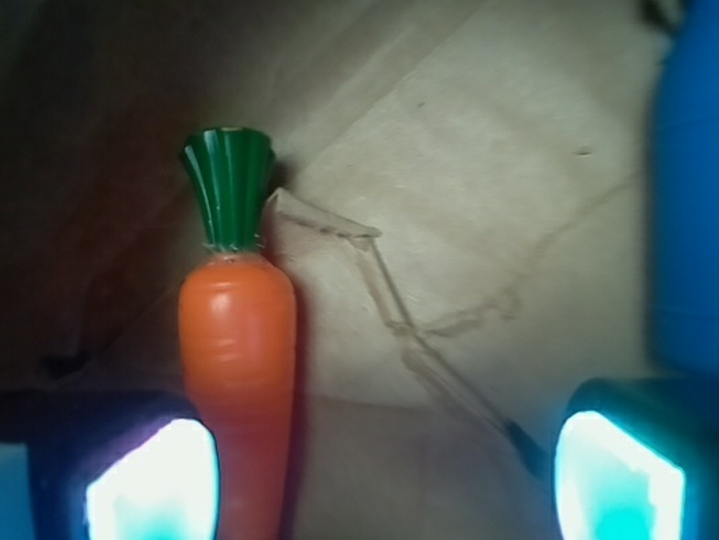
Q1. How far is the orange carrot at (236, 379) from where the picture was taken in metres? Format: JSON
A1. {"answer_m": 0.108}

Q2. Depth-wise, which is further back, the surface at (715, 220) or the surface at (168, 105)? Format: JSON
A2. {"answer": "surface at (168, 105)"}

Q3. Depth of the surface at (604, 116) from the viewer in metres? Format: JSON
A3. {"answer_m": 0.115}

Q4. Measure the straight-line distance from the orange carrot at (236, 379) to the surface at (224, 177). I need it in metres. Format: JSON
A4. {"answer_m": 0.049}

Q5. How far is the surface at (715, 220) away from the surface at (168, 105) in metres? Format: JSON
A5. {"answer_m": 0.136}

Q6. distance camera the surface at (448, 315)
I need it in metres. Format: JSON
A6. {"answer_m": 0.122}

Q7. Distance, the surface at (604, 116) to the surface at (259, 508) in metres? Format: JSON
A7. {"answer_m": 0.135}

